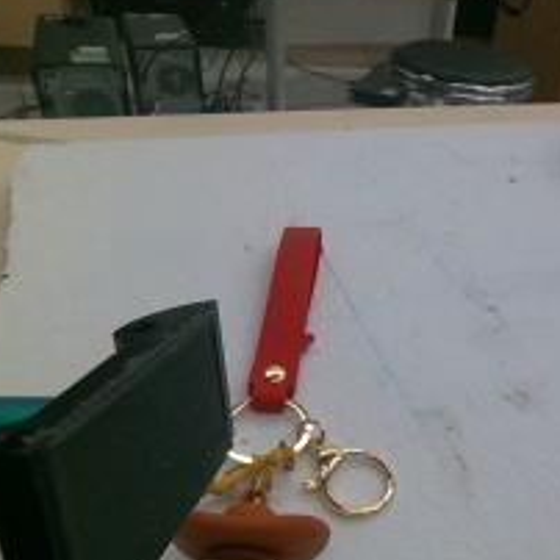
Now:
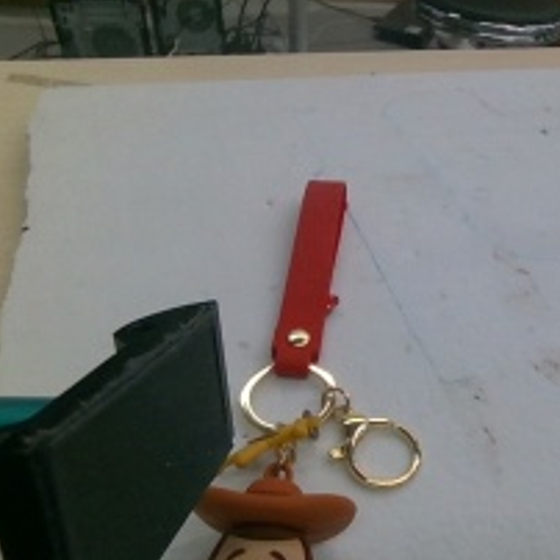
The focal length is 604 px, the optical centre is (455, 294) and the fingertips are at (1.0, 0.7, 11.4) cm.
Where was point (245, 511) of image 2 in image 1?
[222, 533]
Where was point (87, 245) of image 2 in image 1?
[66, 291]
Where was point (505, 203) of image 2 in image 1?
[475, 246]
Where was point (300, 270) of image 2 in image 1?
[277, 310]
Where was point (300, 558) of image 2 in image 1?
out of view
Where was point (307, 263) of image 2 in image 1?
[284, 304]
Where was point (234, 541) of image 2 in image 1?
out of view
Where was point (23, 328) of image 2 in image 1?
[0, 371]
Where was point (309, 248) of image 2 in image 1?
[285, 289]
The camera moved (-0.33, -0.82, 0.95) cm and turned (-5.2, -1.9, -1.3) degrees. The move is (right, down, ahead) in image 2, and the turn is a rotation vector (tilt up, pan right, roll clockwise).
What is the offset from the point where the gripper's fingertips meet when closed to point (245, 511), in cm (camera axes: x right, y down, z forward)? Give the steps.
In image 1: (222, 533)
Lens distortion: small
Corrected for the turn = (222, 533) rotated by (5.2, 1.9, 1.3) degrees = (247, 464)
Disparity in y = 464 - 511 = -47 px
Pixels from centre = 464 - 294 = 170 px
Depth = (focal length * move down - pixels from centre * move ahead) / disparity = (604 * (-0.82) - 170 * 0.95) / (-47) = (-495.28 - 161.5) / (-47) = -656.78 / (-47) = 14.0 cm
Right of the camera = (x - centre x) * depth / focal length = (245 - 455) * 14.0 / 604 = -4.9 cm
Down from the camera = (y - centre y) * depth / focal length = (511 - 294) * 14.0 / 604 = 5.0 cm
Offset = (right, down, depth) - fingertips = (-4.9, 5.0, 14.0) - (1.0, 0.7, 11.4) = (-5.9, 4.3, 2.6) cm
Is that point where the fingertips would close? no
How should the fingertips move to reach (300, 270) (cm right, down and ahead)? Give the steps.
In image 1: (277, 310)
Lens distortion: small
Corrected for the turn = (277, 310) rotated by (5.2, 1.9, 1.3) degrees = (299, 251)
Disparity in y = 251 - 270 = -19 px
Pixels from centre = 251 - 294 = -43 px
Depth = (focal length * move down - pixels from centre * move ahead) / disparity = (604 * (-0.82) - (-43) * 0.95) / (-19) = (-495.28 - (-40.85)) / (-19) = -454.43 / (-19) = 23.9 cm
Right of the camera = (x - centre x) * depth / focal length = (300 - 455) * 23.9 / 604 = -6.1 cm
Down from the camera = (y - centre y) * depth / focal length = (270 - 294) * 23.9 / 604 = -0.9 cm
Offset = (right, down, depth) - fingertips = (-6.1, -0.9, 23.9) - (1.0, 0.7, 11.4) = (-7.1, -1.6, 12.5) cm
Is that point where the fingertips would close? no
